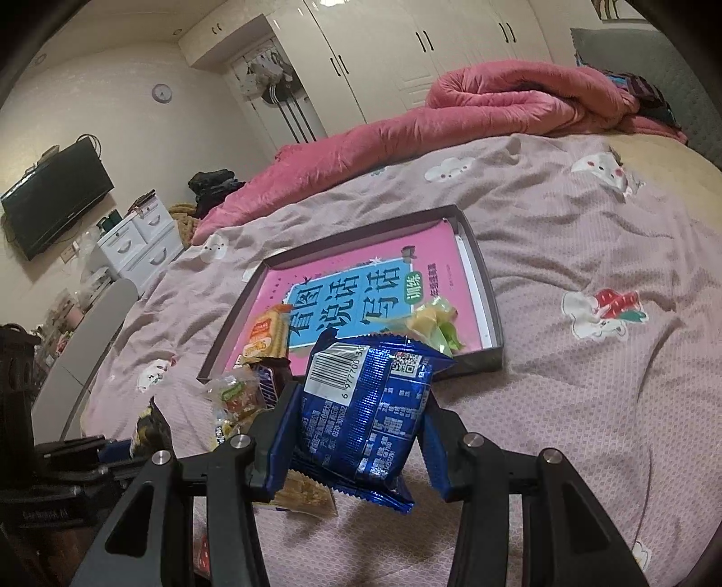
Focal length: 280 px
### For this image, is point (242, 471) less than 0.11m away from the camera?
yes

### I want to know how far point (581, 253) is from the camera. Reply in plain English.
I'd say 0.208m.

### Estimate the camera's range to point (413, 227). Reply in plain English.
Depth: 0.344m.

